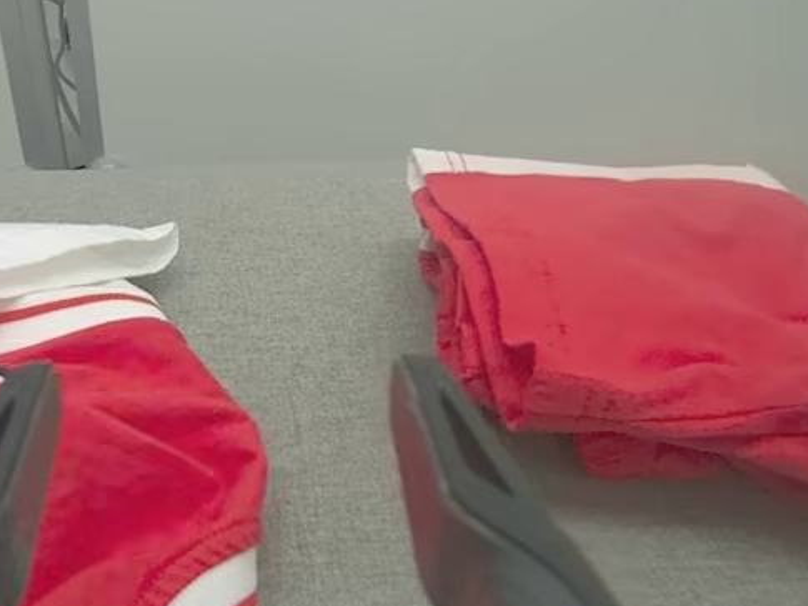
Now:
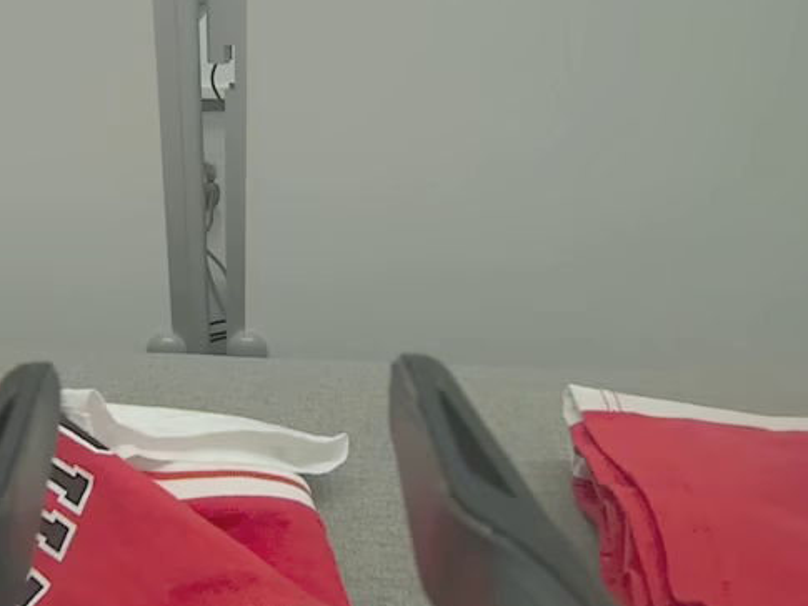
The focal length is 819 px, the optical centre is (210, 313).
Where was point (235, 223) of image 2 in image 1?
[82, 38]
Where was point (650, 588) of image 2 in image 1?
[481, 338]
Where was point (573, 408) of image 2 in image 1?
[417, 174]
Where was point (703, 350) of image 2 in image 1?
[574, 146]
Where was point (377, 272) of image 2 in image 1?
[240, 84]
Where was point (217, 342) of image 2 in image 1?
[77, 175]
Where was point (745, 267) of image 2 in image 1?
[615, 55]
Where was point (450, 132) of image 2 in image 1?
out of view
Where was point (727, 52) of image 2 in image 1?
out of view
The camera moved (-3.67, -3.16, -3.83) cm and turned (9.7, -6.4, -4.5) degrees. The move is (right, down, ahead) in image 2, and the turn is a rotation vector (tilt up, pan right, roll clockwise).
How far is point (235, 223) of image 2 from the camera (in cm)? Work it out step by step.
Same point in image 1: (82, 38)
Lens distortion: small
Corrected for the turn = (82, 38) rotated by (-9.7, 6.4, 4.5) degrees = (193, 182)
Parallax in x = 193 - 235 = -42 px
Pixels from centre = 193 - 210 = -17 px
Depth = (focal length * move right - pixels from centre * move ahead) / parallax = (819 * (-3.67) - (-17) * (-3.83)) / (-42) = (-3005.73 - 65.11) / (-42) = -3070.84 / (-42) = 73.1 cm
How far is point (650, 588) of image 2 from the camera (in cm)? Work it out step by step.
Same point in image 1: (481, 338)
Lens distortion: small
Corrected for the turn = (481, 338) rotated by (-9.7, 6.4, 4.5) degrees = (586, 510)
Parallax in y = 510 - 588 = -78 px
Pixels from centre = 510 - 313 = 197 px
Depth = (focal length * move down - pixels from centre * move ahead) / parallax = (819 * (-3.16) - 197 * (-3.83)) / (-78) = (-2588.04 - (-754.51)) / (-78) = -1833.53 / (-78) = 23.5 cm
